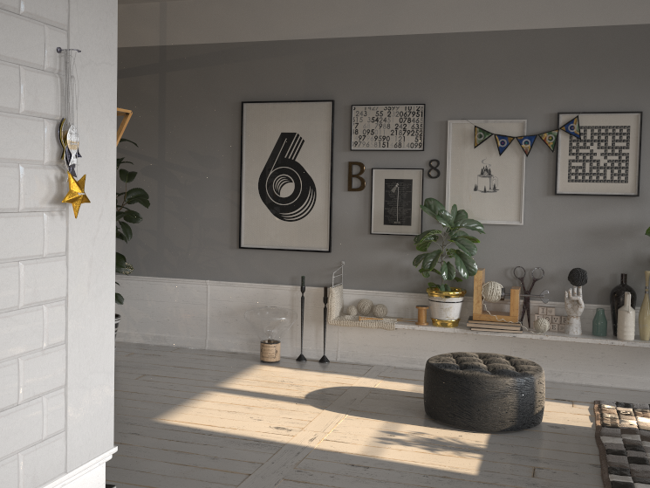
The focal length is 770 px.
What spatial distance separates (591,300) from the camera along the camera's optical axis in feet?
18.9

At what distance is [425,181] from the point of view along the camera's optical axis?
19.9 feet

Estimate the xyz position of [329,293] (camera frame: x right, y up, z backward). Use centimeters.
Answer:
(3, -39, -603)

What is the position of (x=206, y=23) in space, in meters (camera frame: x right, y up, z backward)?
(-1.01, 1.88, -6.53)

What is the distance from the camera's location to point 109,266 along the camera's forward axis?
2.27 meters

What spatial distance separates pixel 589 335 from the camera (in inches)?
220

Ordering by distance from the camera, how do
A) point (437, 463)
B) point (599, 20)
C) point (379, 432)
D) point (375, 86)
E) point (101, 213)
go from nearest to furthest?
point (101, 213) → point (437, 463) → point (379, 432) → point (599, 20) → point (375, 86)

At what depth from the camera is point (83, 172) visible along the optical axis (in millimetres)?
2122

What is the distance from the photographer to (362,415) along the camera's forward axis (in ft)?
15.9

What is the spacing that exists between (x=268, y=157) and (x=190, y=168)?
2.41 feet

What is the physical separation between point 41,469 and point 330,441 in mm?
2480

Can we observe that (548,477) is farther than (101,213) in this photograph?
Yes

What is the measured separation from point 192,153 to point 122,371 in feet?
6.47

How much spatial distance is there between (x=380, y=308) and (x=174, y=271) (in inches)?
75.4

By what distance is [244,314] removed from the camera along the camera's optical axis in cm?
617

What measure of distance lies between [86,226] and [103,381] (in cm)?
47

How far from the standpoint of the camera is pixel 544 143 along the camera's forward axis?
578 centimetres

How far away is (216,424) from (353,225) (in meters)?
2.26

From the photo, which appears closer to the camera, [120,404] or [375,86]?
[120,404]

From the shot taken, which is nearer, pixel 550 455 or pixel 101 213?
pixel 101 213

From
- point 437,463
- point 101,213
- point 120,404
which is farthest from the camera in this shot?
point 120,404

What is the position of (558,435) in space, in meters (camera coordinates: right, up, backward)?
(1.35, -1.11, -4.53)

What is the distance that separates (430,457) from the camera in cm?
410
